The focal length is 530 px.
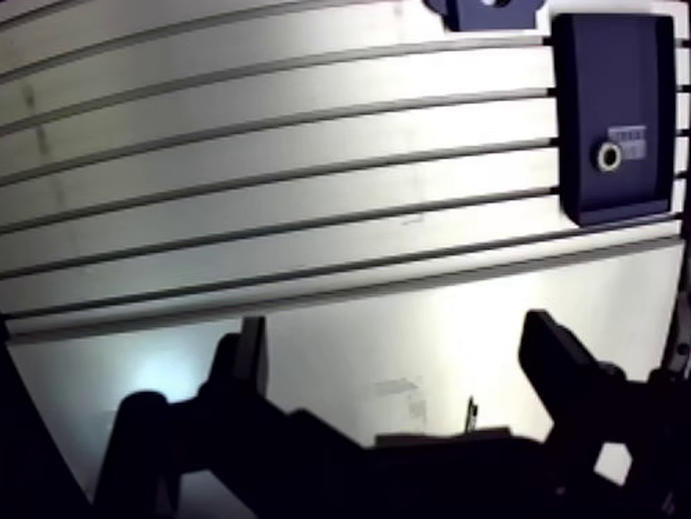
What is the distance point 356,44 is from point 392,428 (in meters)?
0.421

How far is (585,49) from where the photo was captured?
443 mm

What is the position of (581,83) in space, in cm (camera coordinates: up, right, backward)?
(16.9, 23.1, -45.7)

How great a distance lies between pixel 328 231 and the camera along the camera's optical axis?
502mm

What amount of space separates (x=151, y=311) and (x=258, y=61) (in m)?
0.272

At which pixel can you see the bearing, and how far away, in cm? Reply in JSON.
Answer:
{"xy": [608, 156], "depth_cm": 48.9}

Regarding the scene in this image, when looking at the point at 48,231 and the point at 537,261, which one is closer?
the point at 48,231

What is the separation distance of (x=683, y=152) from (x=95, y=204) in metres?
0.627

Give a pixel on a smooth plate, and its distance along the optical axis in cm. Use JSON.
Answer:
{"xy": [342, 345], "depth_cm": 54.4}

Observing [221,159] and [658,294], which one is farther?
[658,294]

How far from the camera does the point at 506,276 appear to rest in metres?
0.533

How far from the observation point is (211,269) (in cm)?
50.5

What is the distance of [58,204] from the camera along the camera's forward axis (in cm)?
46.0

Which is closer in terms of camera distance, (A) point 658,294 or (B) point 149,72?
(B) point 149,72

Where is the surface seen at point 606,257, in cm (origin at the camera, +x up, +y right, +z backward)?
(0.3, 29.0, -53.7)

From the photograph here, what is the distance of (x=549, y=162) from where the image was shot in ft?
1.620

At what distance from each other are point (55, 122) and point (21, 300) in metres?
0.204

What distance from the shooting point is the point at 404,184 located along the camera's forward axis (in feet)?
1.605

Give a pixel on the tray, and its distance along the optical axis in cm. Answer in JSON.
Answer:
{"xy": [611, 71], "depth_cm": 45.4}

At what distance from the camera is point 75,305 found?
509 mm
